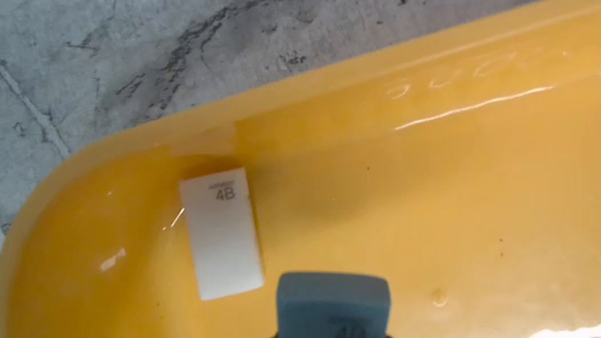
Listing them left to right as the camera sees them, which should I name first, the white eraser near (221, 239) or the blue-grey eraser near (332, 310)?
The white eraser
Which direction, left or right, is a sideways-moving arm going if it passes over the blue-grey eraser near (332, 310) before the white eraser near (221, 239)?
Left
